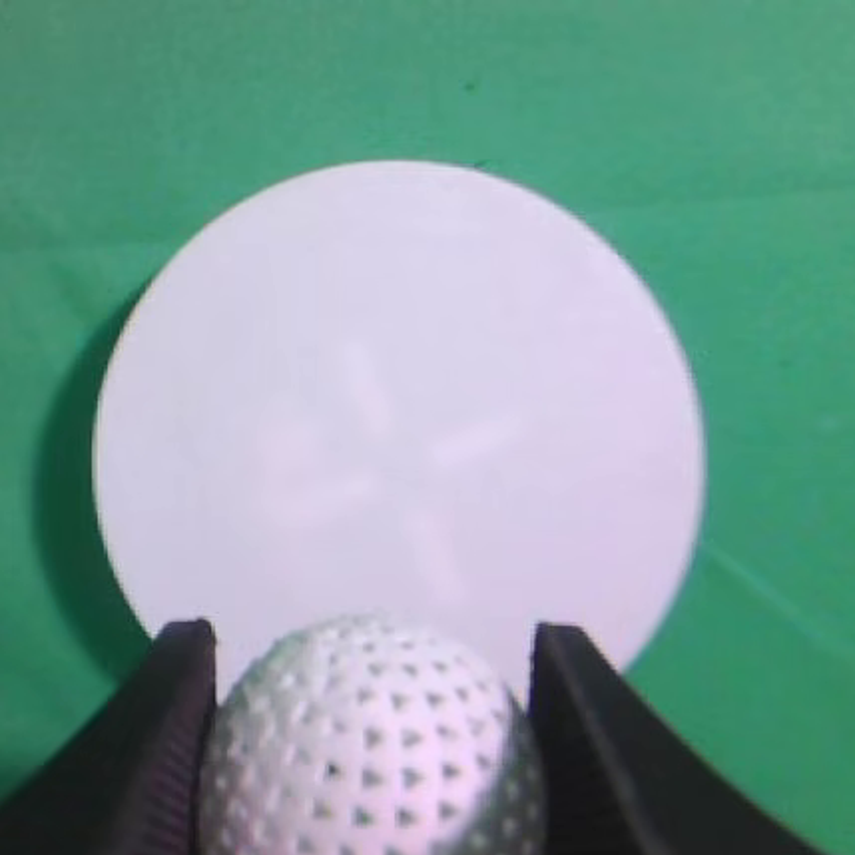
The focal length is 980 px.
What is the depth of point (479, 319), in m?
0.192
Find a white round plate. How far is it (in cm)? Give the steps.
Position in the image: (399, 397)
Edge pixels: (99, 421), (703, 437)
Span in pixels = sqrt((703 - 99)^2 + (437 - 421)^2) = 604 px
True span: about 11.9 cm
Distance = focal length * true span / span in pixels = 980 * 11.9 / 604 = 19.3 cm
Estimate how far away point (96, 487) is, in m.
0.198
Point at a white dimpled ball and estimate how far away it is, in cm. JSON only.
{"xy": [373, 808], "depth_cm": 9.2}
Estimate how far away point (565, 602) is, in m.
0.196
